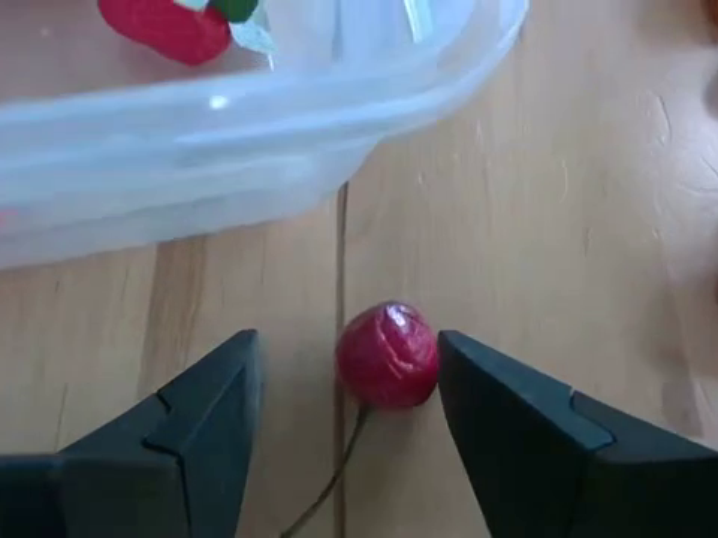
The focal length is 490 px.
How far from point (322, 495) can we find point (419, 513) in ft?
0.069

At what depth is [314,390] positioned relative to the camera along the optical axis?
0.109 meters

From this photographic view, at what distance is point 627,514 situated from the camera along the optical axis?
57 millimetres

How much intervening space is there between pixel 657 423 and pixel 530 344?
34mm

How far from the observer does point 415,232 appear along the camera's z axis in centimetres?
12.6

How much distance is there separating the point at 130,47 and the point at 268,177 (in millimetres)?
54

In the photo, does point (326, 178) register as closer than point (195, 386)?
No

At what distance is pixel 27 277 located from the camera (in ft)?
0.346

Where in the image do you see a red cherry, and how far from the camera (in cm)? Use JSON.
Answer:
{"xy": [388, 356], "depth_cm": 9.7}

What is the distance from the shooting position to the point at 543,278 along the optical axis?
5.01 inches

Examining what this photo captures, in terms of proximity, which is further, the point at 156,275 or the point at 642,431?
the point at 156,275

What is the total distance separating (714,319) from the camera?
13.2cm

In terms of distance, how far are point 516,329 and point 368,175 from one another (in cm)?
5.3

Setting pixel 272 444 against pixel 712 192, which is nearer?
pixel 272 444

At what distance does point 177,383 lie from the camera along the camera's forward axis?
0.246 ft

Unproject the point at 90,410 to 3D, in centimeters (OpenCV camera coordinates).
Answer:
(-5.7, 3.0, 9.9)

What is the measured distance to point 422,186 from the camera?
5.13 inches

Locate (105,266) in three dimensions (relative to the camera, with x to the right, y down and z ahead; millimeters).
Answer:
(-59, -1, 109)
